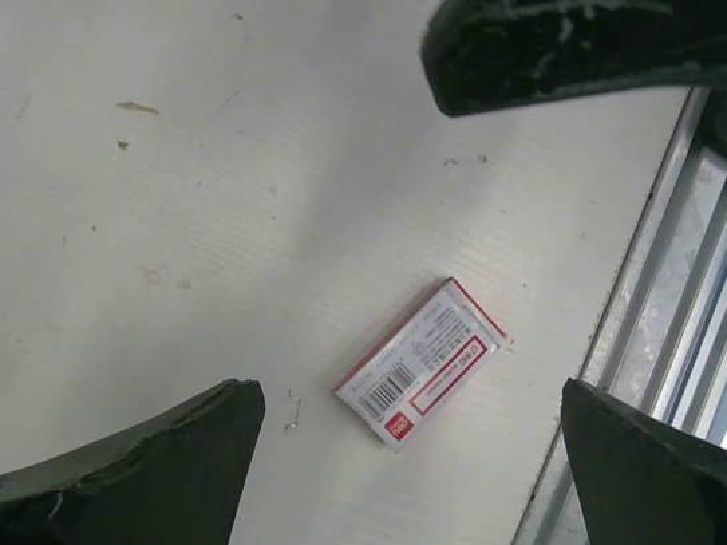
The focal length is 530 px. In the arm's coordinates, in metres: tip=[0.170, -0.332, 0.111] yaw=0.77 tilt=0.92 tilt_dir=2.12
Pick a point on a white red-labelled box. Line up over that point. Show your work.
White red-labelled box: pixel (400, 384)
Where the gripper would land: (356, 369)
Gap right in the image ≈ 0.020 m
Gap up in the image ≈ -0.007 m
Image right, in the arm's axes = (cos(yaw), sin(yaw)) = (cos(0.77), sin(0.77)) = (0.718, 0.696)
Image up, in the arm's axes = (-sin(yaw), cos(yaw)) = (-0.696, 0.718)
Move = gap right * image right + gap up * image up = 0.020 * (0.718, 0.696) + (-0.007) * (-0.696, 0.718) = (0.019, 0.009) m
New position = tip + move = (0.170, -0.332) + (0.019, 0.009) = (0.189, -0.323) m
Distance to move = sqrt(0.019^2 + 0.009^2) = 0.021 m
Lined up before the move (within 0.02 m)? 0.021 >= 0.02, so no
